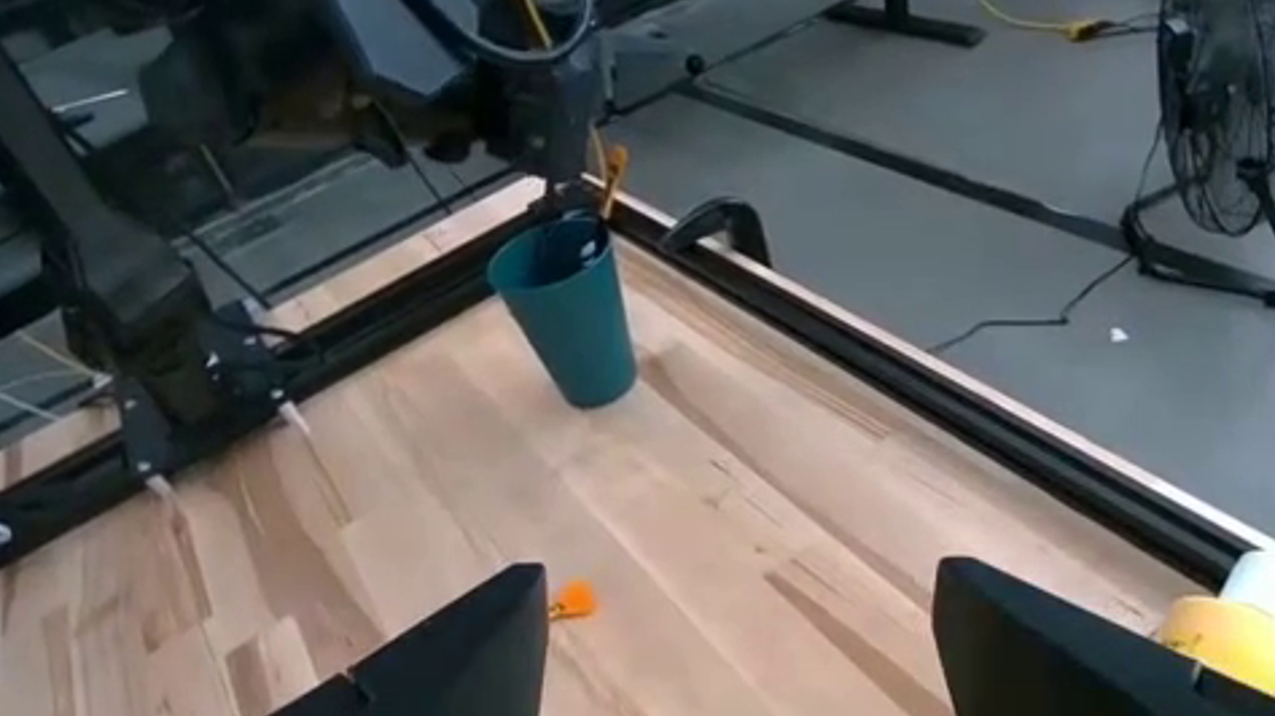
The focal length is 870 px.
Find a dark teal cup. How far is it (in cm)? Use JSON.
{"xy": [558, 243], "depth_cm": 58.0}
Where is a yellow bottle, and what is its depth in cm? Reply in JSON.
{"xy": [1244, 628], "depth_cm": 27.1}
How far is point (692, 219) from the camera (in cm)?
67.6
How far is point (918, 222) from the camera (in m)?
2.265
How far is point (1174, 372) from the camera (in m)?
1.661
